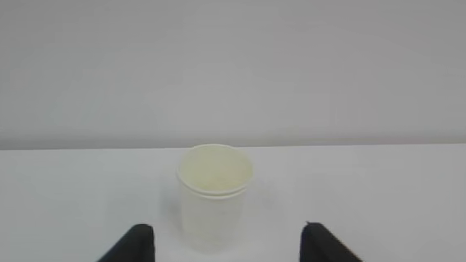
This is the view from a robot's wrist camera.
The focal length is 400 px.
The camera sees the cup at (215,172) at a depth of 38.8 cm.
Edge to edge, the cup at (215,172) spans 5.9 cm.
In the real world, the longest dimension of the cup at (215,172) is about 10.0 cm.
